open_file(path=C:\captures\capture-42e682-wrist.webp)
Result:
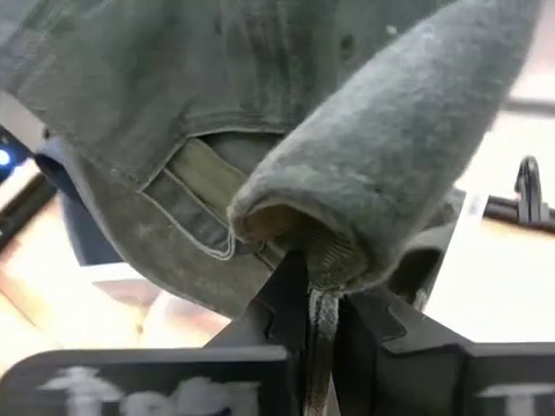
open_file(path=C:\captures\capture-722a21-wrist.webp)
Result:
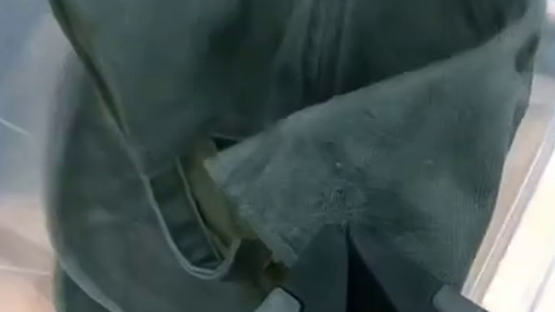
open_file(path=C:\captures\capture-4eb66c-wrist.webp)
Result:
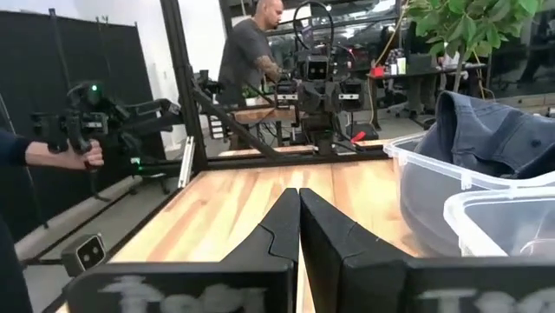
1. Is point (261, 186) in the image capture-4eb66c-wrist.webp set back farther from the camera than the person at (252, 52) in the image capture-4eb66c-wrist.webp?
No.
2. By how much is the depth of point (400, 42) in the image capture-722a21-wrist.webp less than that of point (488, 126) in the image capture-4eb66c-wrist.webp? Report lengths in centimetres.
24.3 centimetres.
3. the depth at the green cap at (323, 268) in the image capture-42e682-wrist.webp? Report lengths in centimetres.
9.2 centimetres.
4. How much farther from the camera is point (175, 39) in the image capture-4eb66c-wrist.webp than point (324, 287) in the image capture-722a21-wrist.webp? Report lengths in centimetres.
63.1 centimetres.
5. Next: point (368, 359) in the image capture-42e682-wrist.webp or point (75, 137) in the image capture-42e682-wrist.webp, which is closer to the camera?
Point (368, 359) in the image capture-42e682-wrist.webp.
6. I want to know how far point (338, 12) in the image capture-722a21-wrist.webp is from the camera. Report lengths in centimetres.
14.5 centimetres.
